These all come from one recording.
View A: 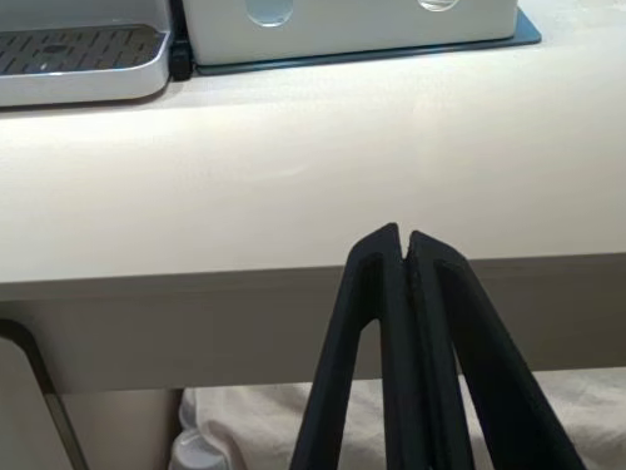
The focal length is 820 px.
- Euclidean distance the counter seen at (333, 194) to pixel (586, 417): 15.6 inches
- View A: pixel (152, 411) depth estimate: 30.5 inches
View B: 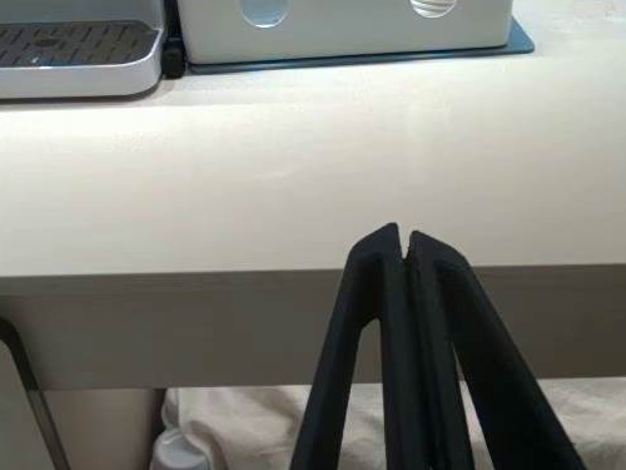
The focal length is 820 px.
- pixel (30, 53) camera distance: 26.8 inches
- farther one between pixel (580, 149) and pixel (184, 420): Pixel (184, 420)
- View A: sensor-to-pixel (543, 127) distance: 23.3 inches
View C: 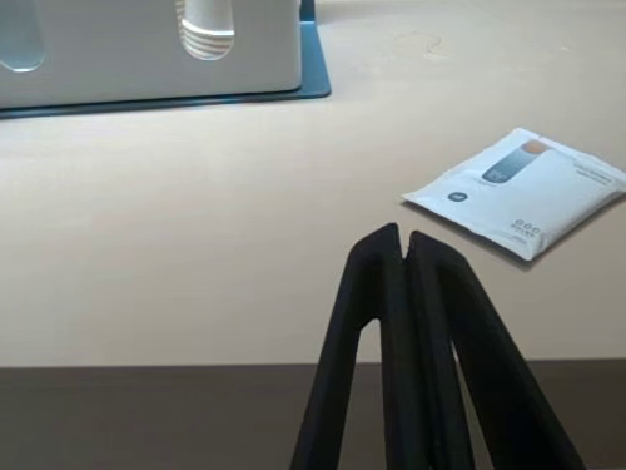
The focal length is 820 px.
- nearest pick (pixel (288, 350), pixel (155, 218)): Pixel (288, 350)
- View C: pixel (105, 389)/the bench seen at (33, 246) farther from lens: The bench seen at (33, 246)
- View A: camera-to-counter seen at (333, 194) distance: 21.1 inches
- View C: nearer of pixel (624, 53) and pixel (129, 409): Pixel (129, 409)
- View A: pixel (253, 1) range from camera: 26.7 inches
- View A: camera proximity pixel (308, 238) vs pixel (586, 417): Pixel (308, 238)
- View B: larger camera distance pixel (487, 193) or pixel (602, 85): Pixel (602, 85)
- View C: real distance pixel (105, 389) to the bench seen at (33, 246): 4.9 inches
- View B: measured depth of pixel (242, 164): 22.7 inches
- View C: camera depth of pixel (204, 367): 16.3 inches
